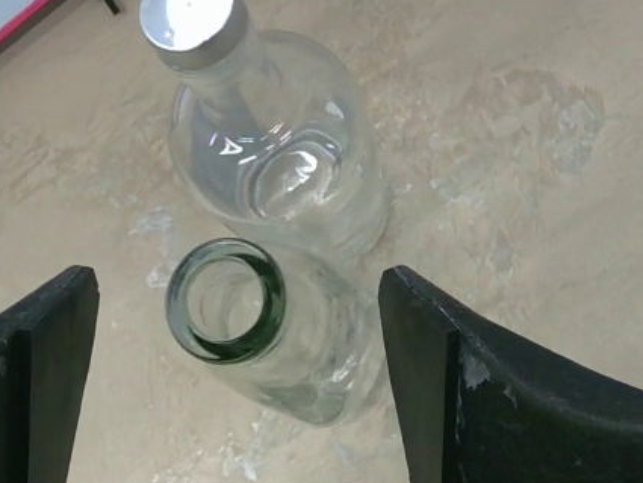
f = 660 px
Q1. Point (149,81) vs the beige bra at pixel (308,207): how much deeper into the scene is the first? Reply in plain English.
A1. The camera can't see the beige bra from here.

